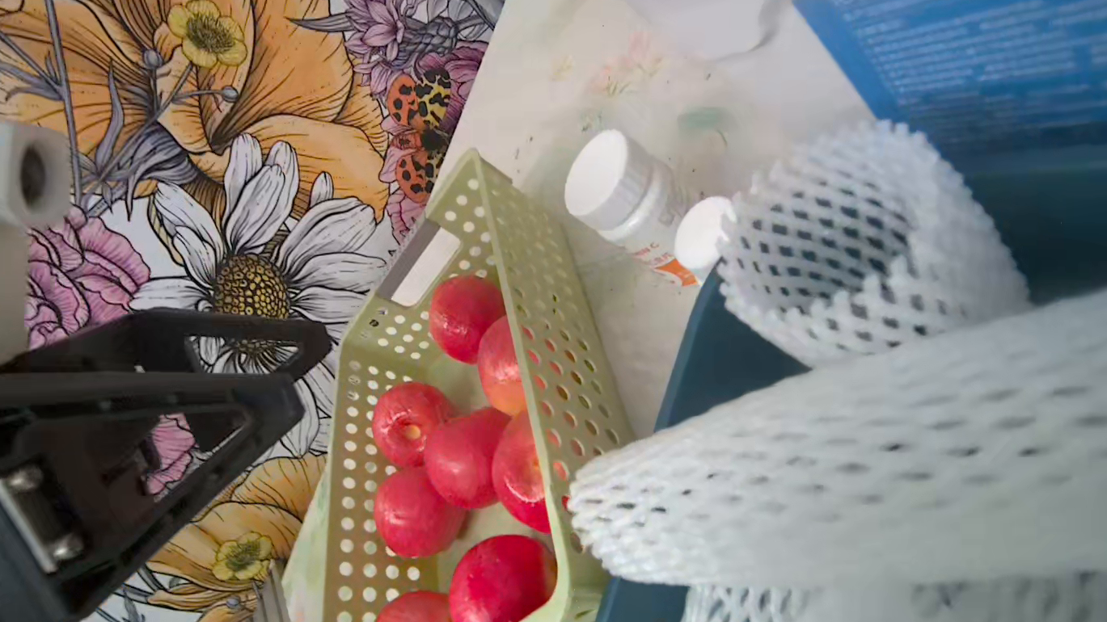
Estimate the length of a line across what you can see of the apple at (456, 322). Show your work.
Actual span ≈ 5.5 cm
Edge pixels: (441, 347), (484, 280)
Span in the image = sqrt((484 - 441)^2 + (347 - 280)^2) = 80 px
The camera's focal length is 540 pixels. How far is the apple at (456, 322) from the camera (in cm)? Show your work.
Distance from the camera = focal length * actual span / span in the image = 540 * 5.5 / 80 = 37.1 cm
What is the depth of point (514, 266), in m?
0.307
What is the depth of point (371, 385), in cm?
45.9
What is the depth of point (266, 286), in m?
0.608
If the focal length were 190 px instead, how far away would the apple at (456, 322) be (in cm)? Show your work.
Distance from the camera = focal length * actual span / span in the image = 190 * 5.5 / 80 = 13.1 cm
